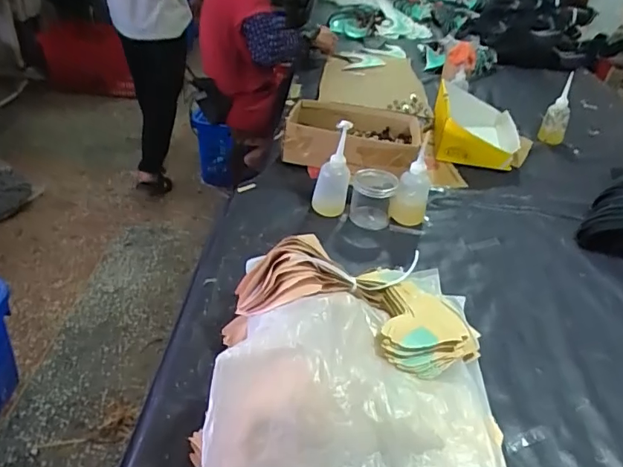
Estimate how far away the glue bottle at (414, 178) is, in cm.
93.3
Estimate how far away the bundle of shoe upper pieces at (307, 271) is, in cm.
63.4
